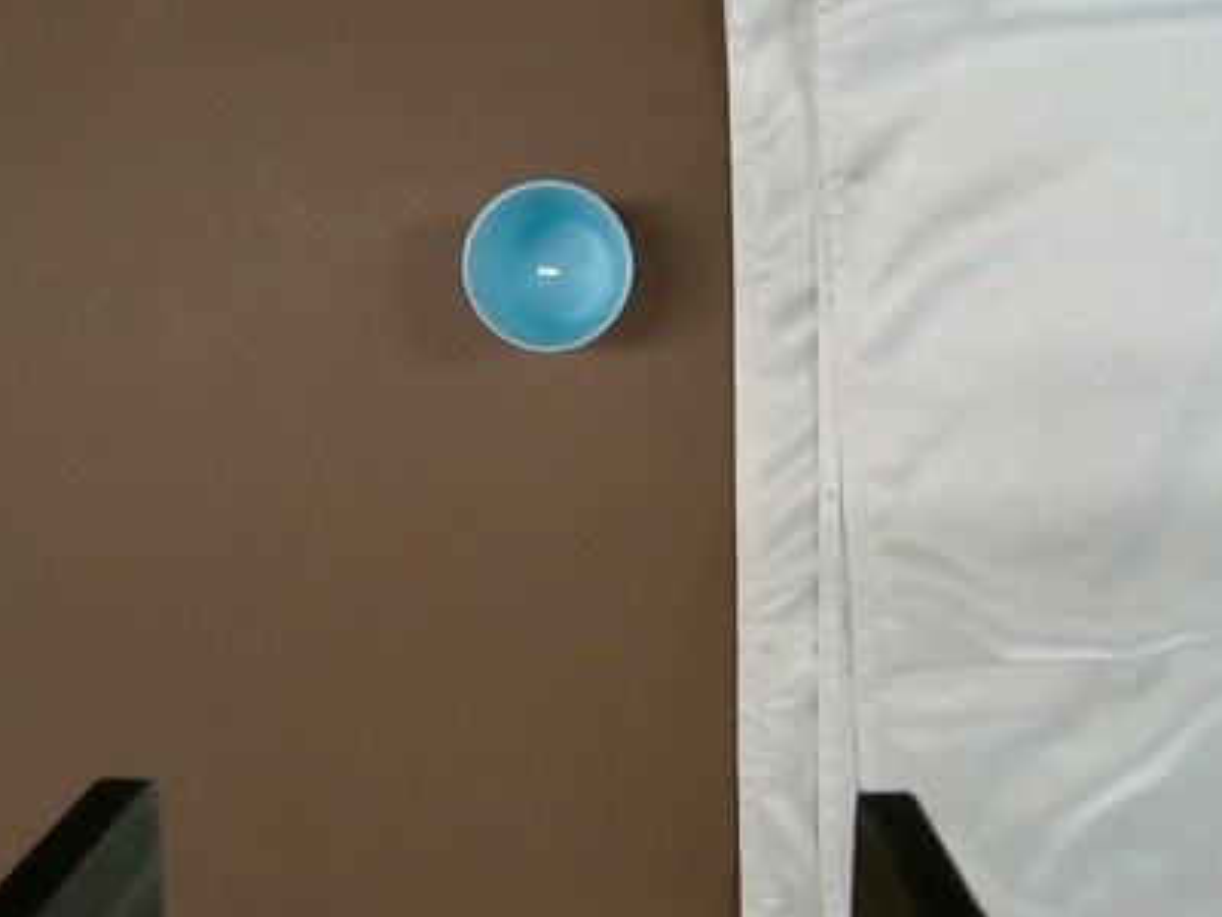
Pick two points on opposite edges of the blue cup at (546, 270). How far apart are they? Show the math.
Physical span ~ 8.4 cm
Opposite edges: (546, 181), (546, 349)
Apparent span = 349 - 181 = 168 px
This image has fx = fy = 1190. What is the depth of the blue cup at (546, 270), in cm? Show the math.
Depth = focal length * physical span / apparent span = 1190 * 8.4 / 168 = 59.5 cm
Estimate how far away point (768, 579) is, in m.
0.617
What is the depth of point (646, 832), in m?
0.631
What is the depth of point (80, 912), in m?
0.128
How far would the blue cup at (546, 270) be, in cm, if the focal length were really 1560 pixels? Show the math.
Depth = focal length * physical span / apparent span = 1560 * 8.4 / 168 = 78.0 cm
